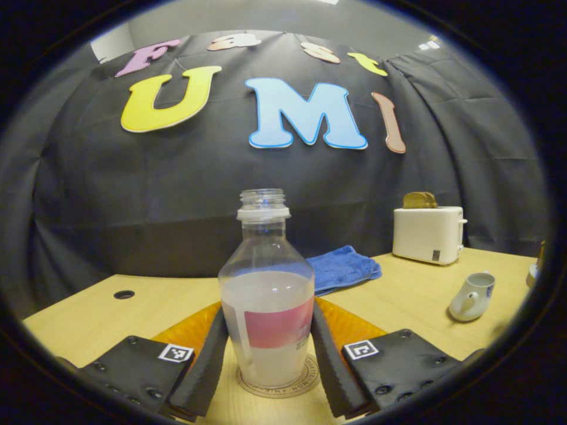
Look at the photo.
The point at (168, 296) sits 13.6 in from the camera.
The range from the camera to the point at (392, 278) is 15.8 in.
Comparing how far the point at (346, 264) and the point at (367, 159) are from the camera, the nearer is the point at (346, 264).
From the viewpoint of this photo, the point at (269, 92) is 18.5 in away.
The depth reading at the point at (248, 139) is 18.3 in.
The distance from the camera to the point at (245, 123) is 18.1 in.
